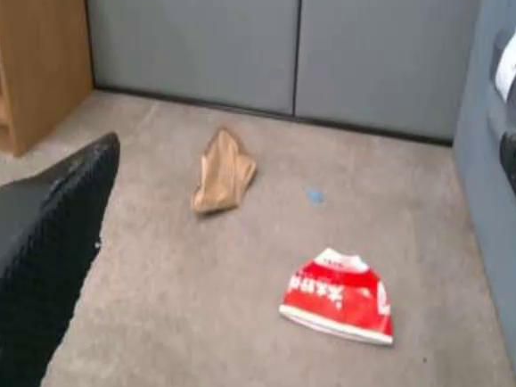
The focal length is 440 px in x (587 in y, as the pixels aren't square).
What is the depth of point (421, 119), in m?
1.142
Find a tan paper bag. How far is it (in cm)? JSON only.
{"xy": [224, 172], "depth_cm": 93.1}
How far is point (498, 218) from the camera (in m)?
0.708
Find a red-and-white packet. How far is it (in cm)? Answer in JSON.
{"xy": [339, 295], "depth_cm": 68.0}
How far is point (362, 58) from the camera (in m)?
1.116
